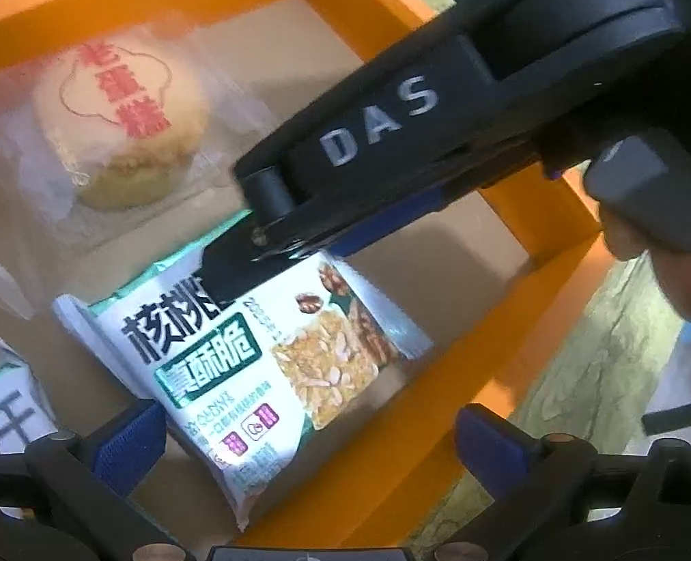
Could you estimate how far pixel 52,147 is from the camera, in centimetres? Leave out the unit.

14.9

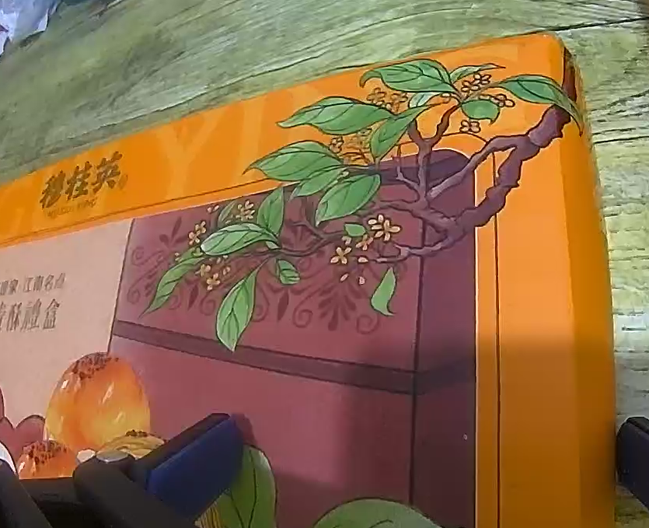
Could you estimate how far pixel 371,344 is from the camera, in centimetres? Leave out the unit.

13.0

